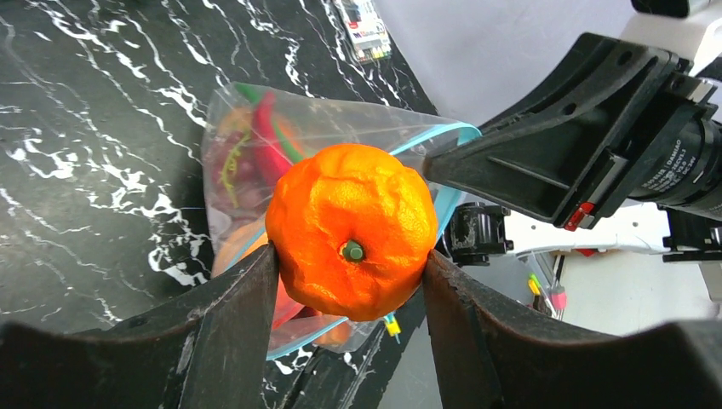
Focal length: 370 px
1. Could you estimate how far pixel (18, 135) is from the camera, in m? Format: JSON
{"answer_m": 0.293}
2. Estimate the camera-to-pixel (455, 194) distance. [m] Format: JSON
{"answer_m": 0.229}
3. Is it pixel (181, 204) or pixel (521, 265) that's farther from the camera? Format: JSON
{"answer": "pixel (521, 265)"}
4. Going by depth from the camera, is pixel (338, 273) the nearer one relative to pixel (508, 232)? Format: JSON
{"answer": true}
